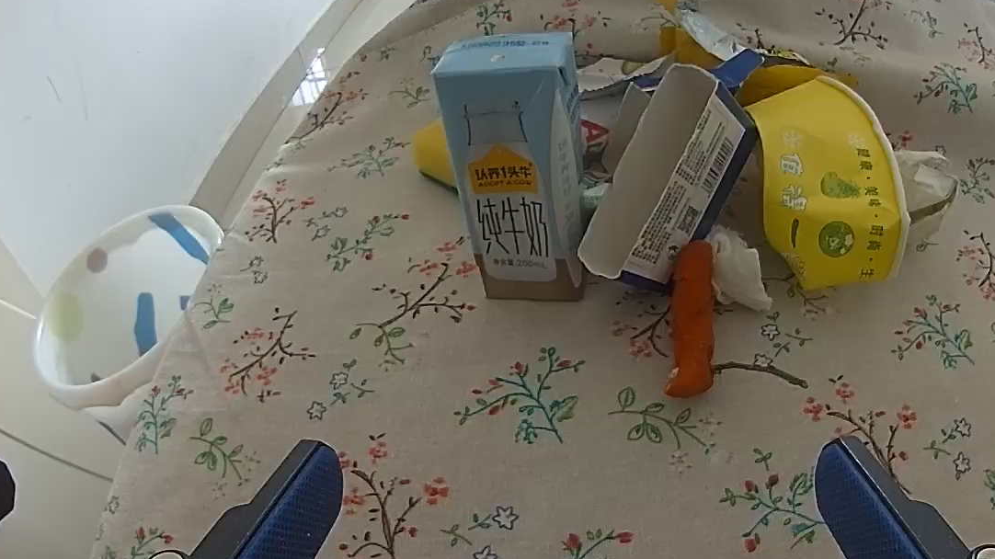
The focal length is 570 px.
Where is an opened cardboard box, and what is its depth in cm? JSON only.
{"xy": [671, 188], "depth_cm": 22.0}
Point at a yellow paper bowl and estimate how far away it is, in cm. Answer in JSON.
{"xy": [837, 197], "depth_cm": 23.6}
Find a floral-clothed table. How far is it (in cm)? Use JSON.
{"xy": [579, 537], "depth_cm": 19.3}
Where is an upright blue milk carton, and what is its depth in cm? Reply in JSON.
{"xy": [512, 169], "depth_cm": 21.6}
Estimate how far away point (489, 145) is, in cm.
20.8
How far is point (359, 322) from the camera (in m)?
0.266
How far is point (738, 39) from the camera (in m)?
0.317
